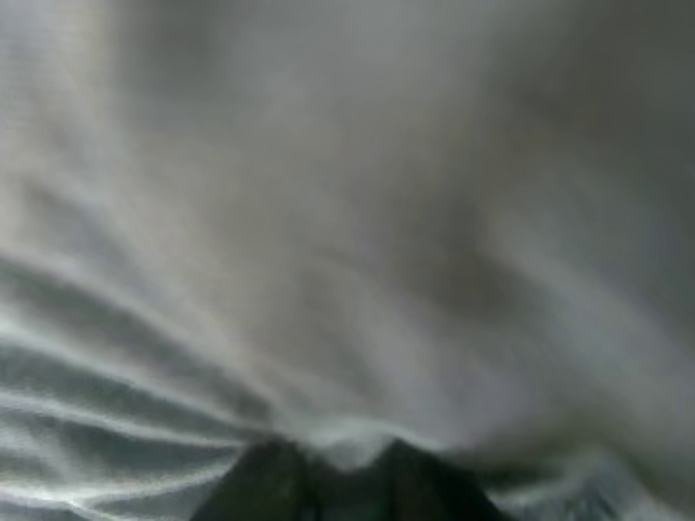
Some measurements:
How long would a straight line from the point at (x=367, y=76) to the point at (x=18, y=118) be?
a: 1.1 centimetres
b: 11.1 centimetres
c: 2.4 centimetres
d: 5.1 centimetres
d
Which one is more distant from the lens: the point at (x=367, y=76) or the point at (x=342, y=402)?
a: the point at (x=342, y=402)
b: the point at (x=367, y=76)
a
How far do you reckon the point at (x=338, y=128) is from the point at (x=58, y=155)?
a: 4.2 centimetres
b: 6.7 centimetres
a
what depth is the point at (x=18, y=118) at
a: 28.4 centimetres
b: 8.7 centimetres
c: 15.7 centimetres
b
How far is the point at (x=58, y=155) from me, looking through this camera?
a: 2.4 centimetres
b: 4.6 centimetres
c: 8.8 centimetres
c
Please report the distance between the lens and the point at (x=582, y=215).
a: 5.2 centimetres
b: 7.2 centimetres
b
